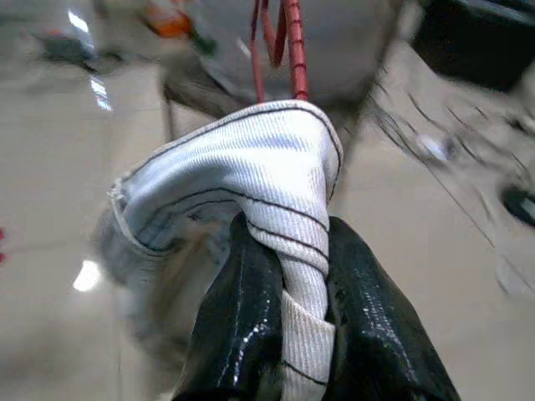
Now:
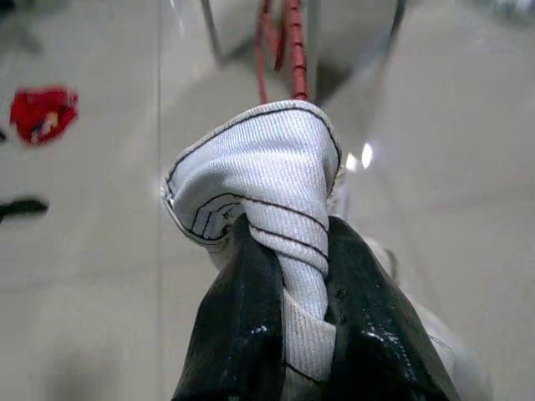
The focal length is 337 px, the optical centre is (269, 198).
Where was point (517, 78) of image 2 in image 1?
[453, 233]
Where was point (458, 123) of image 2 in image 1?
[414, 279]
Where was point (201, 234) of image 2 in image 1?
on the gripper
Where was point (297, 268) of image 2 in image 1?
moved
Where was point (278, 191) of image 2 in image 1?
moved
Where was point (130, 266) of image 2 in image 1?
out of view
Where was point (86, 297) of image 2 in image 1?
out of view
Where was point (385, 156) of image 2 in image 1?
hidden
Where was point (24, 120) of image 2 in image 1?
out of view
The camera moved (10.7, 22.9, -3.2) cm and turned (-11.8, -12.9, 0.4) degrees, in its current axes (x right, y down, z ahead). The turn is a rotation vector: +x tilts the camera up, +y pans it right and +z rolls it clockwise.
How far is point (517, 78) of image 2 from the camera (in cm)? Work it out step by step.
Match in image 1: (453, 233)
Lens distortion: small
With the camera's turn undone = (453, 233) rotated by (11.8, 12.9, -0.4) degrees = (568, 161)
Disparity in y = 161 − 78 = 83 px
Pixels from centre = 161 − 198 = -37 px
Depth = (focal length × move down − pixels from centre × move ahead) / disparity = (337 × 22.9 − (-37) × (-3.2)) / 83 = (7717.3 − 118.4) / 83 = 7598.9 / 83 = 91.6 cm
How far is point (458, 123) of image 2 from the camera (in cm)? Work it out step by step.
Match in image 1: (414, 279)
Lens distortion: small
With the camera's turn undone = (414, 279) rotated by (11.8, 12.9, -0.4) degrees = (510, 212)
Disparity in y = 212 − 123 = 89 px
Pixels from centre = 212 − 198 = 14 px
Depth = (focal length × move down − pixels from centre × move ahead) / disparity = (337 × 22.9 − 14 × (-3.2)) / 89 = (7717.3 − (-44.8)) / 89 = 7762.1 / 89 = 87.2 cm
